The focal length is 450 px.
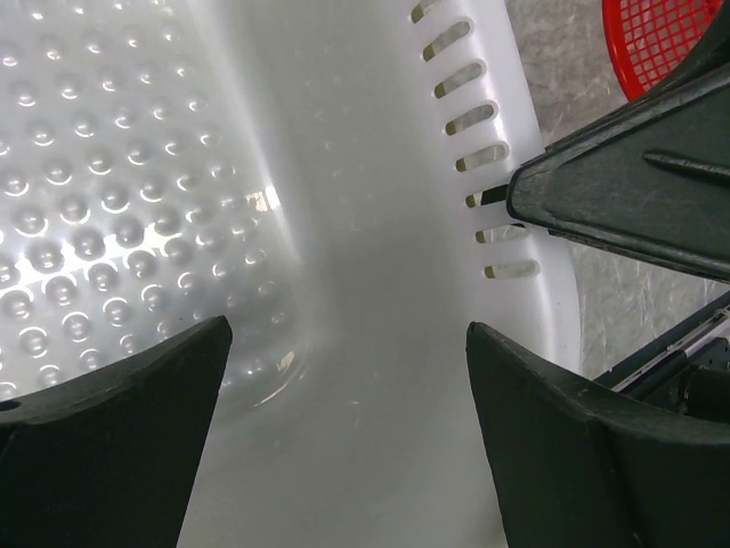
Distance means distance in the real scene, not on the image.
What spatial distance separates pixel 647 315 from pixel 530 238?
0.444 meters

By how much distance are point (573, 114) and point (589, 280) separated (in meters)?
0.166

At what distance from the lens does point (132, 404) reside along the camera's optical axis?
0.296 ft

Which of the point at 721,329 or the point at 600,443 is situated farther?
the point at 721,329

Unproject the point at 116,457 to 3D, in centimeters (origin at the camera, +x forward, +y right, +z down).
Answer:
(8.5, -4.7, 3.5)

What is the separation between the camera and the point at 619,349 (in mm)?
470

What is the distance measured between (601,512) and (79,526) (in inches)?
3.37

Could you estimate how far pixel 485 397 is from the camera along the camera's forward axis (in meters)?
0.127

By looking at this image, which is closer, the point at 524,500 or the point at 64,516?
the point at 64,516

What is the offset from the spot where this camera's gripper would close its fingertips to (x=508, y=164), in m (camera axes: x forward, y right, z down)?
(-0.013, 0.050, -0.052)

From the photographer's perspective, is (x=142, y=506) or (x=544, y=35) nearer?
(x=142, y=506)

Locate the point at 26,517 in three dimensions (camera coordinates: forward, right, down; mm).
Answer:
(66, -50, 36)

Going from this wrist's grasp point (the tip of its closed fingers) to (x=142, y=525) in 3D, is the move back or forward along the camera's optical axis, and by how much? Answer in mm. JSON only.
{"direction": "back", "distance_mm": 55}

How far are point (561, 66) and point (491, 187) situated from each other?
0.376 m

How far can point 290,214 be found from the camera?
8.25 inches

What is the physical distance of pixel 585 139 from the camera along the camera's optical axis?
110 millimetres

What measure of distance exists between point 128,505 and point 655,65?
613mm

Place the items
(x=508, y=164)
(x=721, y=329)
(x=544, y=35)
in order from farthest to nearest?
1. (x=721, y=329)
2. (x=544, y=35)
3. (x=508, y=164)

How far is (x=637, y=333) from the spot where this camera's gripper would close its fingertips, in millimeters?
456

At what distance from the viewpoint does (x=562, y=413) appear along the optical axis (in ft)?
0.257

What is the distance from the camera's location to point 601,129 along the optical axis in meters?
0.110

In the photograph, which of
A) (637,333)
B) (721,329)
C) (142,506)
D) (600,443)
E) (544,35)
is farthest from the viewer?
(721,329)

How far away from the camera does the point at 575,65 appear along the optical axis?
447 mm

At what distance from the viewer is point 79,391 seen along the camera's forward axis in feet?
0.278

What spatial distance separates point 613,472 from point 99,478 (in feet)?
0.279

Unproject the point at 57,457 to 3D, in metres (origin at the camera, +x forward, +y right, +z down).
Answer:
(0.069, -0.048, 0.028)

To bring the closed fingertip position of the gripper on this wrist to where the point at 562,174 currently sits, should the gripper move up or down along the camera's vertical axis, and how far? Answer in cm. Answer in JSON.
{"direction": "up", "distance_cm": 4.4}
